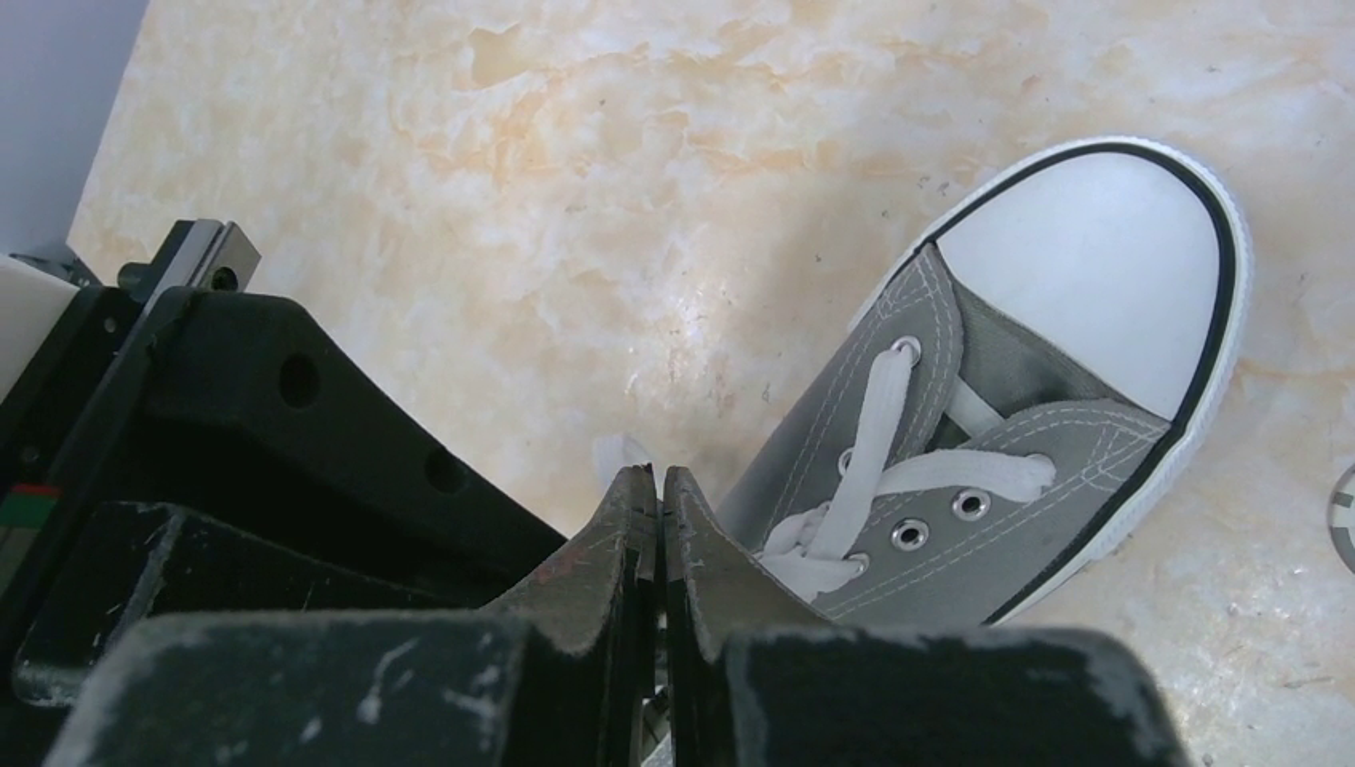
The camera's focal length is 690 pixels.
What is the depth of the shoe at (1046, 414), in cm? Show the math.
Physical span ~ 8.7 cm
Edges: (877, 290), (1157, 497)
Span in pixels = sqrt((1157 - 877)**2 + (497 - 290)**2) = 348 px
Distance = focal length * physical span / span in pixels = 690 * 8.7 / 348 = 17.2 cm
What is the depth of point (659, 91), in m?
0.27
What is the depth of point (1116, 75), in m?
0.20
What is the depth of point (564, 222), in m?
0.29
